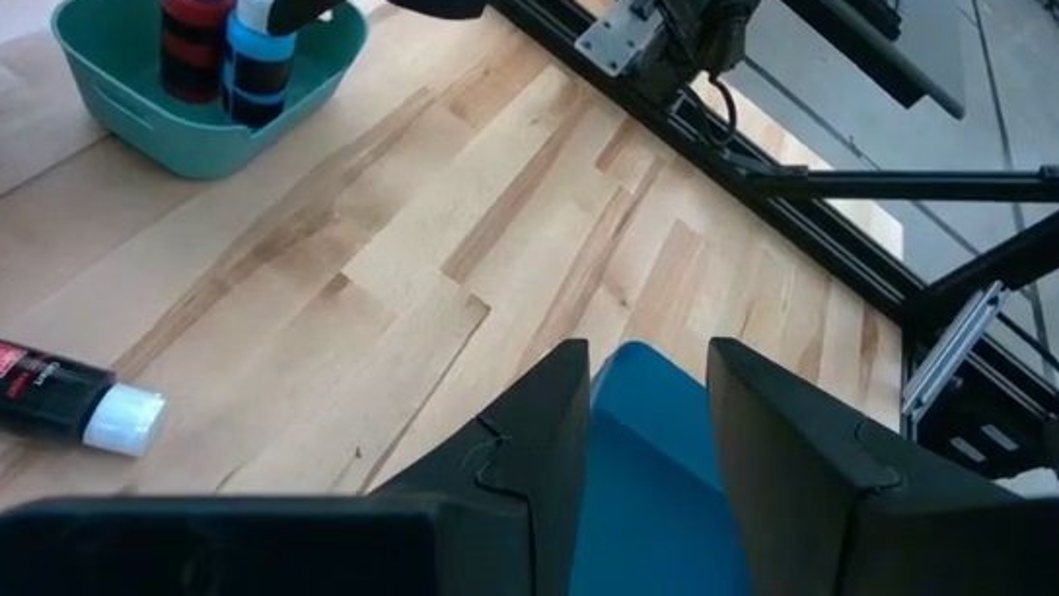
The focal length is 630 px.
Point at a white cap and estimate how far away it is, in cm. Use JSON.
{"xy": [119, 429], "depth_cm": 26.0}
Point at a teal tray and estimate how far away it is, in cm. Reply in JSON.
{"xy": [108, 22], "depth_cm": 34.7}
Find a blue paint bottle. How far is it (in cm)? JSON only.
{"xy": [259, 51], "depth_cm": 33.9}
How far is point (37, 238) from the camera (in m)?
0.306
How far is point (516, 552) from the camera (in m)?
0.052
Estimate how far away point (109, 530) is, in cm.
3.4
